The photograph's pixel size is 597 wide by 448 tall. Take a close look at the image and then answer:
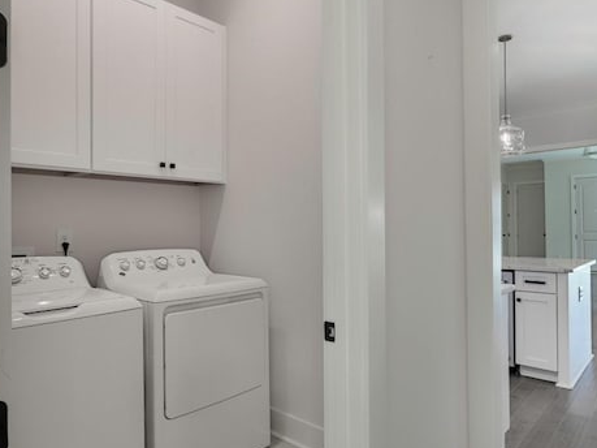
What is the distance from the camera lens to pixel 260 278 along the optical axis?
248 cm

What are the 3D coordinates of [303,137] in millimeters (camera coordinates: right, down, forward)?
(31, -468, 2256)

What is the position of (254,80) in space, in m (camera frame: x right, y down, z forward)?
(-0.26, -0.86, 2.51)

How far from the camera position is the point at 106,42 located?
7.05 feet

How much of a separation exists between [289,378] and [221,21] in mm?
2254

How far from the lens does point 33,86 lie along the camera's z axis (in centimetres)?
192

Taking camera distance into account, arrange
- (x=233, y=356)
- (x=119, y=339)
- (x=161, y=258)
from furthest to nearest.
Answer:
(x=161, y=258) → (x=233, y=356) → (x=119, y=339)

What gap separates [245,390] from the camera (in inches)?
83.3

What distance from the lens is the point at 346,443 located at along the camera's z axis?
1.09 m

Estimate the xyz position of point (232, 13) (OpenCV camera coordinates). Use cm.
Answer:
(-42, -133, 266)

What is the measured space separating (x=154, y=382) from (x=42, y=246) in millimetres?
995

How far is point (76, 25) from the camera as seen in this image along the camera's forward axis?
2053 mm

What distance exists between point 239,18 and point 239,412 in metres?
2.26

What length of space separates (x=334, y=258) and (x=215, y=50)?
1995 millimetres

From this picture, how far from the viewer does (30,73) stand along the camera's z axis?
1911 millimetres

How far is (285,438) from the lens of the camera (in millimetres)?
2318

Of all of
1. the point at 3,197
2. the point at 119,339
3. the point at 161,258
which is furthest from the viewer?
the point at 161,258

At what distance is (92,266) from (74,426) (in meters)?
1.02

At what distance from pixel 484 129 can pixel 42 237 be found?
2166 millimetres

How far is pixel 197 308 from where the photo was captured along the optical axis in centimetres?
193

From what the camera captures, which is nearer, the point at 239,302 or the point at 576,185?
the point at 239,302

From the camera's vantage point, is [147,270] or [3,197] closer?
[3,197]

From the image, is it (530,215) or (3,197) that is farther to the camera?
(530,215)
